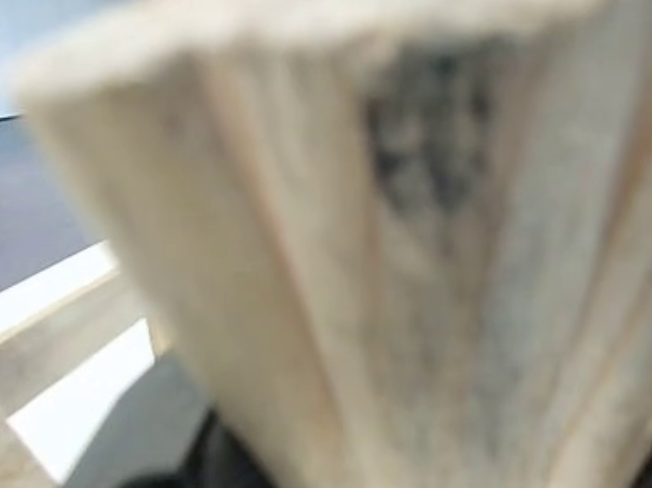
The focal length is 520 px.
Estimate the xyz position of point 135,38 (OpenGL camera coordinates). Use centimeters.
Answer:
(-1.6, 1.8, -4.9)

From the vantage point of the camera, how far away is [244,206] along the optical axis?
0.051 meters

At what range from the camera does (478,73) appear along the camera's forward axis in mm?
40

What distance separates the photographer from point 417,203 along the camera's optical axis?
45mm

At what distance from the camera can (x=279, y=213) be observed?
5.0cm

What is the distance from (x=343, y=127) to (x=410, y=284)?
0.052 ft

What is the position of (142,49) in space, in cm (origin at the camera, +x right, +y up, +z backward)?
(-1.5, 1.7, -4.7)

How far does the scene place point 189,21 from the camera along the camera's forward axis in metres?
0.048

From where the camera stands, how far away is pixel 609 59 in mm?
39

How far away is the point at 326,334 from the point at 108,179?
0.025 metres

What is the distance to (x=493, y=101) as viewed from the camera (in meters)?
0.041

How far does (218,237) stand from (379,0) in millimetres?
26

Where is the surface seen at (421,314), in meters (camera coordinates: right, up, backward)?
(0.009, -0.007, -0.050)

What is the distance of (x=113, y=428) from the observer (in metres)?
0.064

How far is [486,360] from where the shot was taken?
5.2 centimetres

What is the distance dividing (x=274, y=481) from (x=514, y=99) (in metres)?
0.055

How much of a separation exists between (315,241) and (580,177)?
0.025m

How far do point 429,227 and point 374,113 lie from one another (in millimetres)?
11
